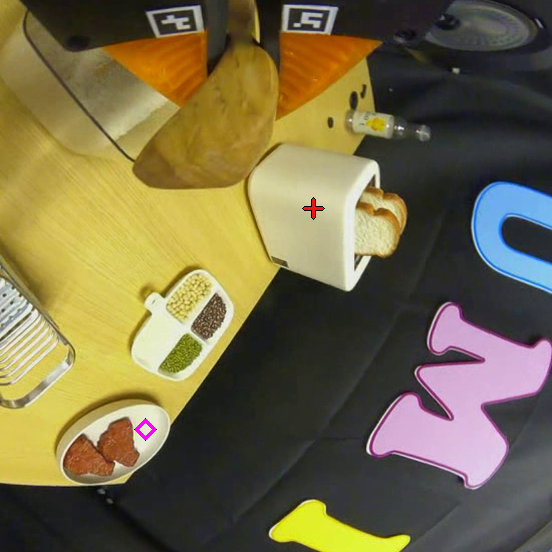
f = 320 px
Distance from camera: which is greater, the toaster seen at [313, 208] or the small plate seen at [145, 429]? the small plate
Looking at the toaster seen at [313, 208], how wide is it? around 16.5 centimeters
